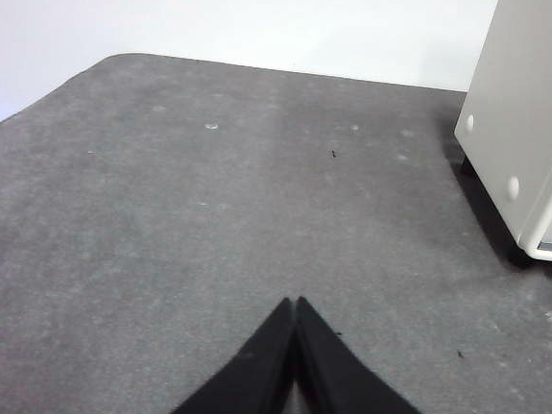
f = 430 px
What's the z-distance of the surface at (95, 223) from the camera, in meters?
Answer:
0.342 metres
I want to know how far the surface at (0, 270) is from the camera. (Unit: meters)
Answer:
0.293 metres
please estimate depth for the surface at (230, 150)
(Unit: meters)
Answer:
0.463 metres
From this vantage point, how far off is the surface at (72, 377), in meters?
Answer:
0.233 metres
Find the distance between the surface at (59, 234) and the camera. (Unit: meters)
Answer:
0.327 metres
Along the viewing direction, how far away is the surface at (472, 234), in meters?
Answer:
0.368 metres
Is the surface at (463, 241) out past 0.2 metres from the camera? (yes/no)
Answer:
Yes
